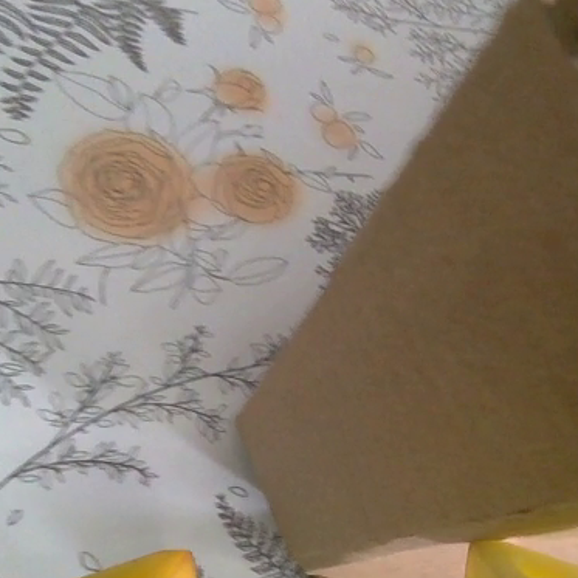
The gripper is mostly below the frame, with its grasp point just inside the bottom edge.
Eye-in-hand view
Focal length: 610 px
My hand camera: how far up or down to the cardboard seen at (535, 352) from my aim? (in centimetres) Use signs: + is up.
4
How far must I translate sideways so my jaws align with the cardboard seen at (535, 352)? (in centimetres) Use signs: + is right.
2
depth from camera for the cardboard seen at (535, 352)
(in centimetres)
6
